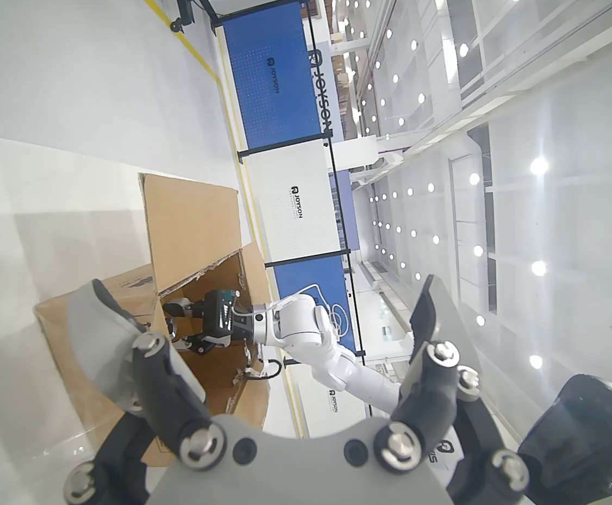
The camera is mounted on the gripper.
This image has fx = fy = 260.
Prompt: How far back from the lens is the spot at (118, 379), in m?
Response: 0.079 metres, roughly.

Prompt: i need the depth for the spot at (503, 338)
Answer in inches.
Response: The spot at (503, 338) sits about 189.5 inches away.

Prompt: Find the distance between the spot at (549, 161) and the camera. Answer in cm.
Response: 334.5 centimetres or so.

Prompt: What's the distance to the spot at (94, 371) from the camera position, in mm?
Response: Somewhere near 78 millimetres.

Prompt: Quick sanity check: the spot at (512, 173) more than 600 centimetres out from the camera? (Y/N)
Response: N

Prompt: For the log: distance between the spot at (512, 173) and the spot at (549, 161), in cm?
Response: About 66.3 centimetres.

